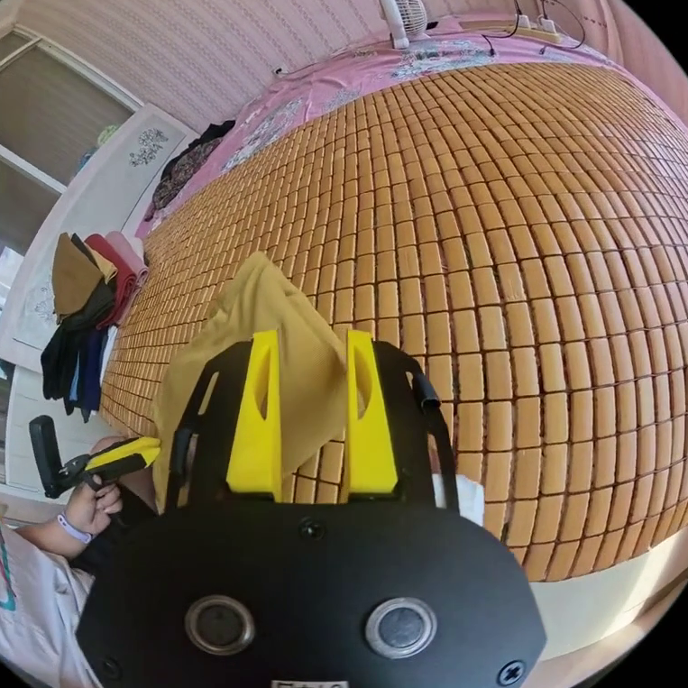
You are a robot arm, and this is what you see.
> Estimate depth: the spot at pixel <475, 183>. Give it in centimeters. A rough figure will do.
25 centimeters
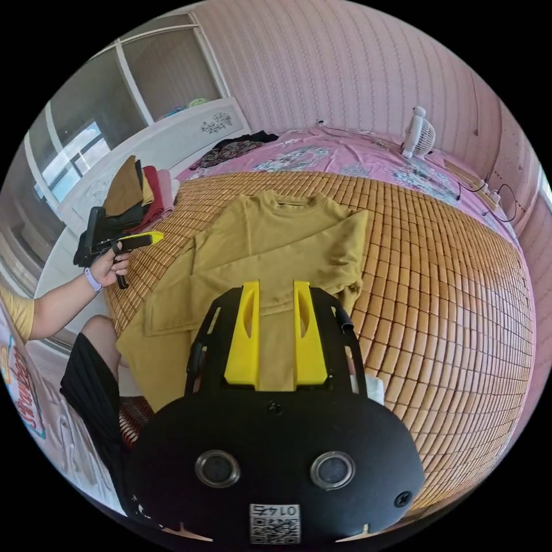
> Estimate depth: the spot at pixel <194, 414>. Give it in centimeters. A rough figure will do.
4 centimeters
